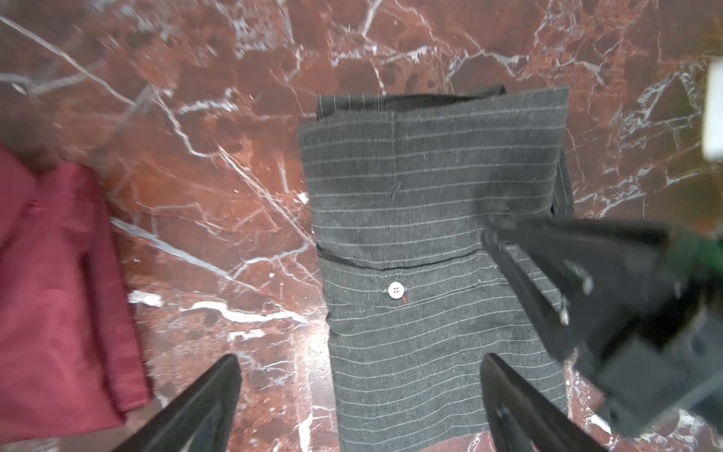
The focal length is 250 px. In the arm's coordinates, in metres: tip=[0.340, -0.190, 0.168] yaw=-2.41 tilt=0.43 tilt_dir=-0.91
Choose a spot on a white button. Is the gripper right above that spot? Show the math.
White button: at (395, 289)
Spot straight below the gripper: (353, 287)
Gap right in the picture ≈ 0.034 m
Gap up in the picture ≈ -0.002 m
Picture right, in the arm's axes = (cos(yaw), sin(yaw)) = (cos(-2.41), sin(-2.41)) = (-0.744, -0.668)
Picture up, in the arm's axes = (-sin(yaw), cos(yaw)) = (0.668, -0.744)
Move = gap right · picture right + gap up · picture up = 0.034 · (-0.744, -0.668) + (-0.002) · (0.668, -0.744) = (-0.027, -0.021) m
Goal = tip + move = (0.340, -0.190) + (-0.027, -0.021) = (0.313, -0.211) m
Length of the move = √((-0.027)² + (-0.021)²) = 0.034 m
Lined up (within 0.02 m)? 0.034 ≥ 0.02, so no
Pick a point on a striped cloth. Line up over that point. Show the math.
Striped cloth: at (415, 165)
Spot straight below the gripper: (353, 287)
Gap right in the picture ≈ 0.045 m
Gap up in the picture ≈ 0.087 m
Picture right, in the arm's axes = (cos(yaw), sin(yaw)) = (cos(-2.41), sin(-2.41)) = (-0.744, -0.668)
Picture up, in the arm's axes = (-sin(yaw), cos(yaw)) = (0.668, -0.744)
Move = gap right · picture right + gap up · picture up = 0.045 · (-0.744, -0.668) + 0.087 · (0.668, -0.744) = (0.025, -0.095) m
Goal = tip + move = (0.340, -0.190) + (0.025, -0.095) = (0.365, -0.285) m
Length of the move = √(0.025² + (-0.095)²) = 0.098 m
Already lined up (within 0.02 m)? 0.098 ≥ 0.02, so no
